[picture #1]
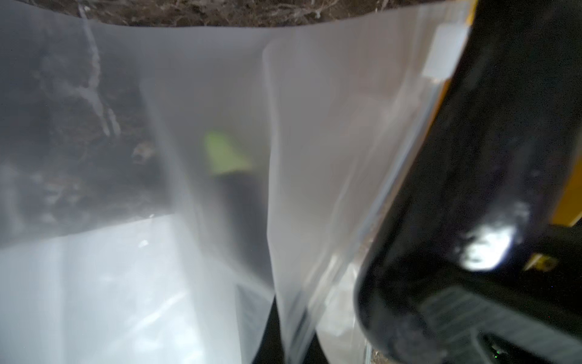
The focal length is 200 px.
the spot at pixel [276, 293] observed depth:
9.0 cm
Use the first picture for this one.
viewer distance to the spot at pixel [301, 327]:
7.1 cm
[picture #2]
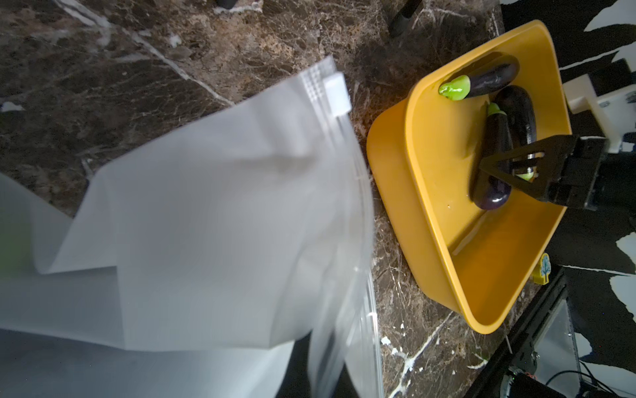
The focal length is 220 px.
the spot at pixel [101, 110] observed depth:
14.8 cm
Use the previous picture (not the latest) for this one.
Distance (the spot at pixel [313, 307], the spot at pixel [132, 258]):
14.2 cm
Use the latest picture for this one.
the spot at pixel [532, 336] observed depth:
40.7 cm
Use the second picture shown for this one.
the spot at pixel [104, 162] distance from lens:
14.8 cm
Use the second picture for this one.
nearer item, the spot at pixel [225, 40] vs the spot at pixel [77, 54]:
the spot at pixel [77, 54]
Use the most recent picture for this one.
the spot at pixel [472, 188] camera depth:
34.4 cm
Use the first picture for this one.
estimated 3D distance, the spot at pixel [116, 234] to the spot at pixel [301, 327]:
13.5 cm
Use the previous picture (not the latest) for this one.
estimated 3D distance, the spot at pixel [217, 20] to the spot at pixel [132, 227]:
14.8 cm
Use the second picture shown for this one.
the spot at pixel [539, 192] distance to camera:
23.1 cm
